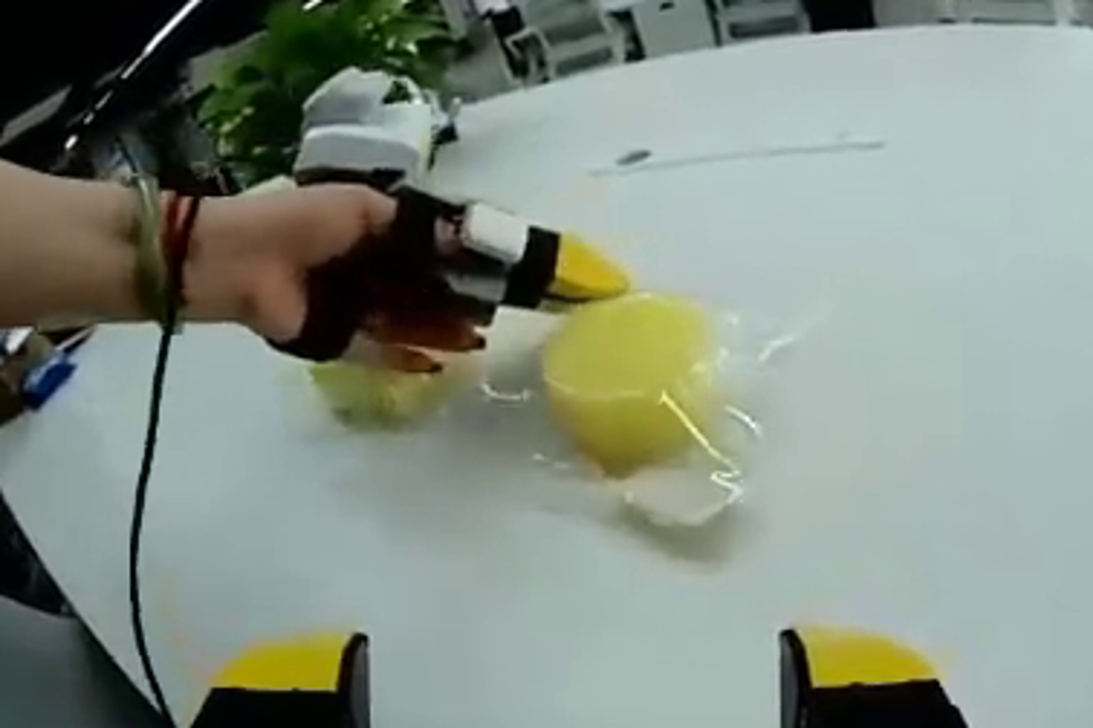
Width-wise, the round yellow silicone block @ (631, 365) comes in at 3 in.
The estimated depth of the round yellow silicone block @ (631, 365) from the camera is 10 in.
